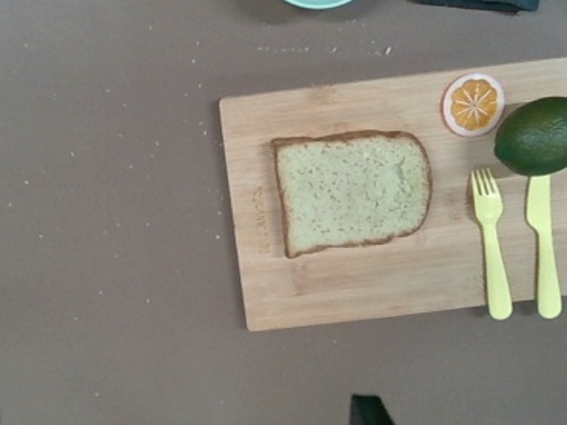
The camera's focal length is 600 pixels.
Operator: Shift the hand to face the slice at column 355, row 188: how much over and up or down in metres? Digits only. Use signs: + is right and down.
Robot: +0.141, -0.017
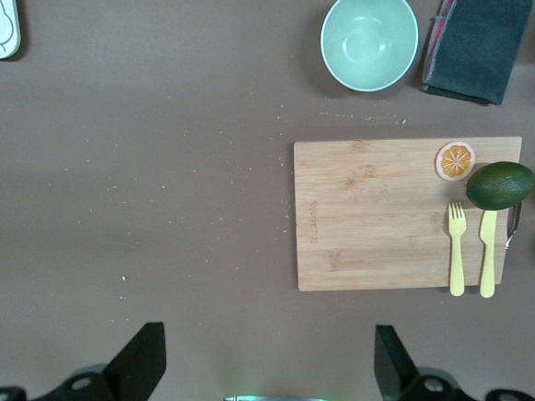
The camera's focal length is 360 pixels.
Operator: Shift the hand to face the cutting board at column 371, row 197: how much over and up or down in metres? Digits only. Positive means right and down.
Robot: +0.125, -0.025
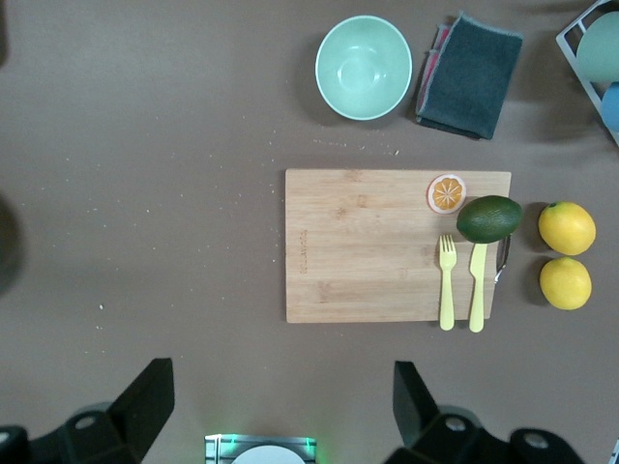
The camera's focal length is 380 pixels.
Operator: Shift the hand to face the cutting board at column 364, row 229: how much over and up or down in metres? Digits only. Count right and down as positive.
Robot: +0.091, -0.021
